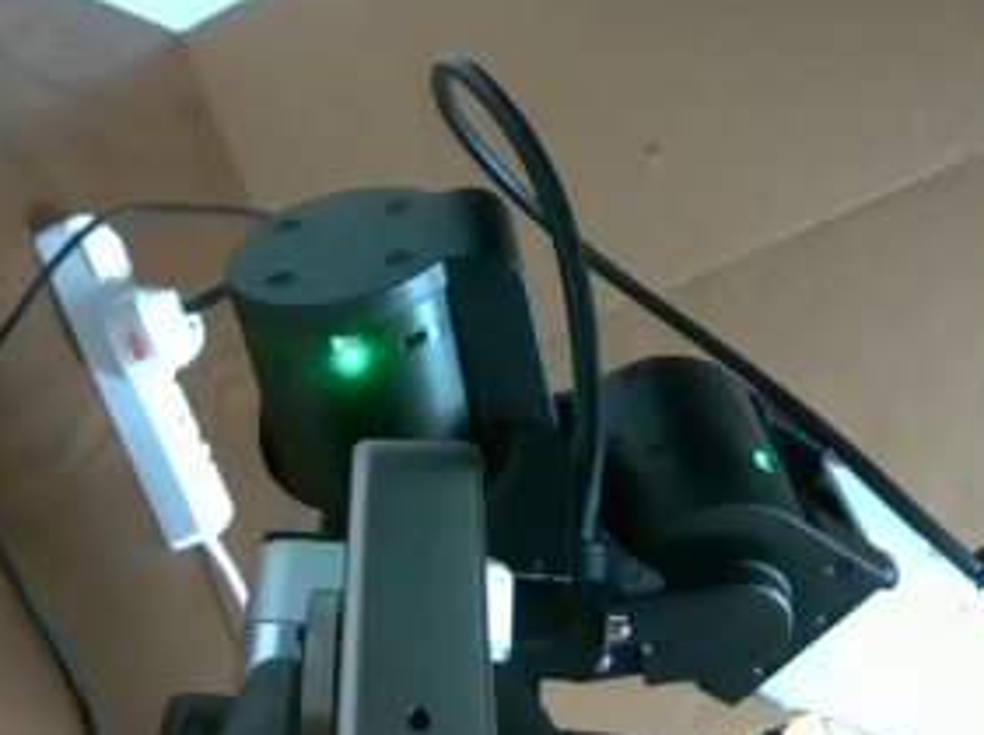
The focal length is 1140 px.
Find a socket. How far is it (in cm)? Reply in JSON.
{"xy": [152, 372], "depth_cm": 68.1}
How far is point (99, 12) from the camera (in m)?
0.95
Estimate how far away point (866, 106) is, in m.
0.96
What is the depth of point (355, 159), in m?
1.09
